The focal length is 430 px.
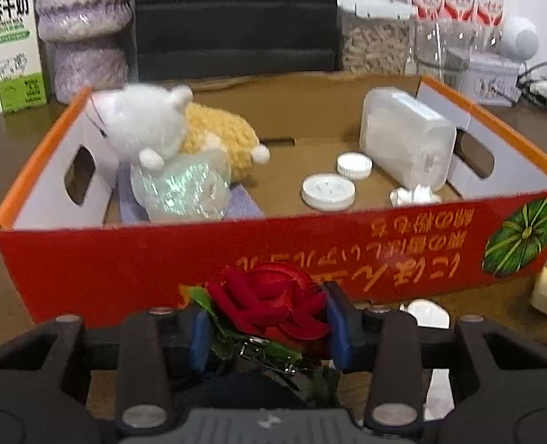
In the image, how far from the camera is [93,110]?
23.8cm

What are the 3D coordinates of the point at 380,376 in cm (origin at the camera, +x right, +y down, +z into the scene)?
(2.0, 2.9, 7.5)

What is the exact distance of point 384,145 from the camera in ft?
1.159

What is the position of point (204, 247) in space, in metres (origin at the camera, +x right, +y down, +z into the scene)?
(-0.031, 0.012, 0.190)

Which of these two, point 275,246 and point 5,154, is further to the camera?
point 5,154

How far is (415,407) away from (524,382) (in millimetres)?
22

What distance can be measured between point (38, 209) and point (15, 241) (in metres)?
0.044

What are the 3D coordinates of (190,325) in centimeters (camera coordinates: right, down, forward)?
(-2.1, 2.6, 10.3)

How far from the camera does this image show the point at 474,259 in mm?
229

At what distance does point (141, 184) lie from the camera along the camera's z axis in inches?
10.00

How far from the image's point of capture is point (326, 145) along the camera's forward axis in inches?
16.32

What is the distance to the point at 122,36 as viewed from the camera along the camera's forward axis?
0.527 m

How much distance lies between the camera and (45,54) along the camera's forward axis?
51.6cm

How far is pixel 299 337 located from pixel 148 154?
0.522 feet

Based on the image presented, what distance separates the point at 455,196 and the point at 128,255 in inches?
10.50

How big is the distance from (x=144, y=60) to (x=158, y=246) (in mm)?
398

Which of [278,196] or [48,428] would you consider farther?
[278,196]

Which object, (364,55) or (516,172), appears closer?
(516,172)

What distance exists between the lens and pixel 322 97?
1.292 ft

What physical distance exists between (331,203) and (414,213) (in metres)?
0.121

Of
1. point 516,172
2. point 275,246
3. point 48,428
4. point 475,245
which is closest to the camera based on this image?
point 48,428

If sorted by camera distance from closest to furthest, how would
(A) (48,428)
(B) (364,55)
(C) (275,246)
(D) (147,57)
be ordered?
(A) (48,428), (C) (275,246), (D) (147,57), (B) (364,55)

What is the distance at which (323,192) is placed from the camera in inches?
12.66
